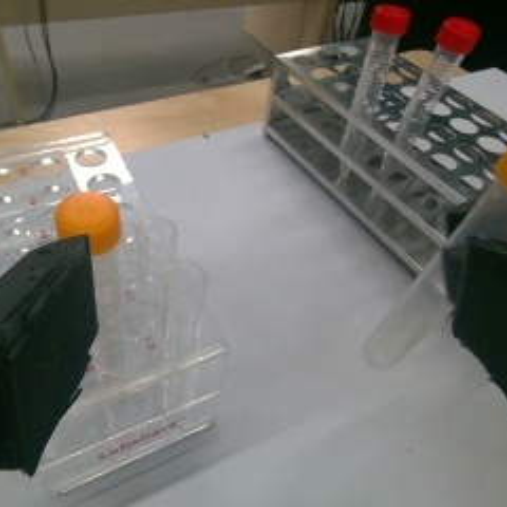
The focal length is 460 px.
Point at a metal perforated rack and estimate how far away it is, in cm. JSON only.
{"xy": [398, 201], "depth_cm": 29.6}
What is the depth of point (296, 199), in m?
0.352
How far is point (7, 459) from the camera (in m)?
0.069
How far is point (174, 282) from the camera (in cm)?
16.0
